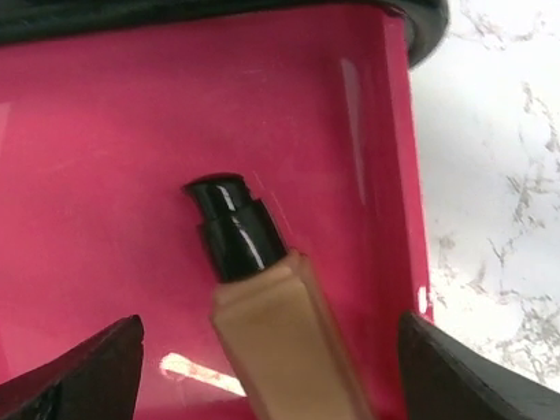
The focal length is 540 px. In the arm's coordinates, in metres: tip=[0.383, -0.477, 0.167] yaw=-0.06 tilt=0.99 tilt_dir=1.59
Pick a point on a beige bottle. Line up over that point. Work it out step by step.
Beige bottle: at (274, 324)
Going straight down, the gripper lands at: (271, 328)
Error right in the picture ≈ 0.001 m
Error up in the picture ≈ 0.001 m
Picture right, in the arm's axes = (cos(yaw), sin(yaw)) = (cos(-0.06), sin(-0.06)) = (0.998, -0.060)
Picture up, in the arm's axes = (-sin(yaw), cos(yaw)) = (0.060, 0.998)
Move = error right · picture right + error up · picture up = 0.001 · (0.998, -0.060) + 0.001 · (0.060, 0.998) = (0.001, 0.001) m
Target = tip + move = (0.383, -0.477) + (0.001, 0.001) = (0.384, -0.476) m
Length of the move = √(0.001² + 0.001²) = 0.001 m
Lined up to begin with (within 0.02 m)? 0.001 < 0.02, so yes
